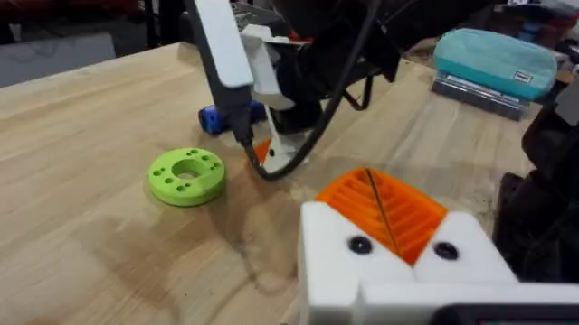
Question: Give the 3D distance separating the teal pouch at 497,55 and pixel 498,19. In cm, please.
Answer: 117.8 centimeters

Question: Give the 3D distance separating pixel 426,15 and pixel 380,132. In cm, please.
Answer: 31.1 centimeters

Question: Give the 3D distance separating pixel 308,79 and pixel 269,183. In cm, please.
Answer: 15.7 centimeters

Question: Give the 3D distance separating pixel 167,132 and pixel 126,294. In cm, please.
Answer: 25.3 centimeters

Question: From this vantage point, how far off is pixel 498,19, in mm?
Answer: 1585 millimeters

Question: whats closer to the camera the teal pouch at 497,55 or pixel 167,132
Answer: pixel 167,132

